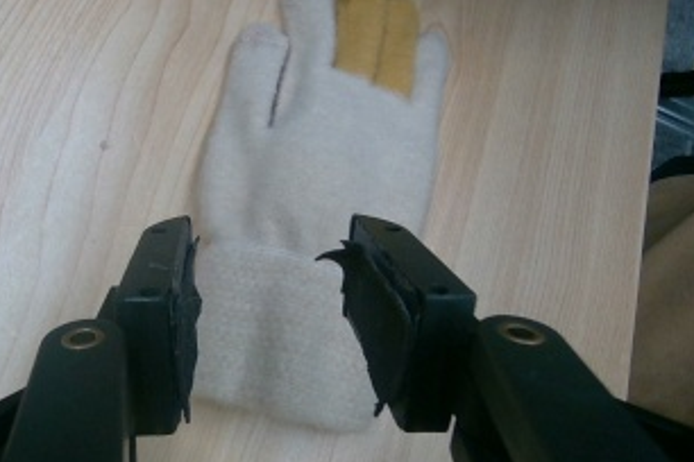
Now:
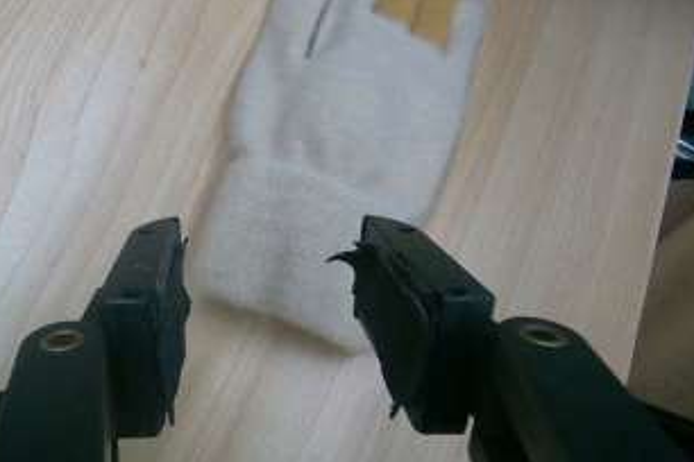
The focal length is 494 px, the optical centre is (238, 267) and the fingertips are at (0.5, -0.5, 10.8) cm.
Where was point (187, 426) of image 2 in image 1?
out of view
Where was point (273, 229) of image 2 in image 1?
[254, 320]
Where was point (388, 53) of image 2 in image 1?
[353, 113]
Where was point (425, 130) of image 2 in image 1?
[397, 188]
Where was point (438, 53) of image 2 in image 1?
[403, 102]
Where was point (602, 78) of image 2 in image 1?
[570, 100]
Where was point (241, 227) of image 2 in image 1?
[221, 321]
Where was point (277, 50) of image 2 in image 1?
[240, 121]
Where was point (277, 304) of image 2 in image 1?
[266, 402]
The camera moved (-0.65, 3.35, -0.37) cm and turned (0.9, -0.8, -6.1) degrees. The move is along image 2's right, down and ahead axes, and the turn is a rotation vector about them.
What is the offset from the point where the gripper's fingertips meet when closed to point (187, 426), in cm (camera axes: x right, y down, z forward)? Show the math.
In image 1: out of view, so can't triangulate
Estimated depth ≈ 16.7 cm
Right of the camera = (x - centre x) × depth / focal length = (187 - 238) × 16.7 / 494 = -1.7 cm
Down from the camera = (y - centre y) × depth / focal length = (426 - 267) × 16.7 / 494 = 5.4 cm
From the fingertips = (right, down, depth) - fingertips = (-1.7, 5.4, 16.7) - (0.5, -0.5, 10.8) = (-2.2, 5.9, 5.9) cm
Between the fingers? no
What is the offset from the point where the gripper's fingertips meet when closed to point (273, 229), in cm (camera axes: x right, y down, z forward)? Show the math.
In image 1: (254, 320)
Lens distortion: small
Without the rotation = (254, 320) rotated by (-0.9, 0.8, 6.1) degrees = (255, 330)
Disparity in y = 330 - 229 = 101 px
Pixels from centre = 330 - 267 = 63 px
Depth = (focal length × move down - pixels from centre × move ahead) / disparity = (494 × 3.35 - 63 × (-0.37)) / 101 = (1654.9 - (-23.31)) / 101 = 1678.21 / 101 = 16.6 cm
Right of the camera = (x - centre x) × depth / focal length = (273 - 238) × 16.6 / 494 = 1.2 cm
Down from the camera = (y - centre y) × depth / focal length = (229 - 267) × 16.6 / 494 = -1.3 cm
From the fingertips = (right, down, depth) - fingertips = (1.2, -1.3, 16.6) - (0.5, -0.5, 10.8) = (0.7, -0.8, 5.8) cm
Between the fingers? no
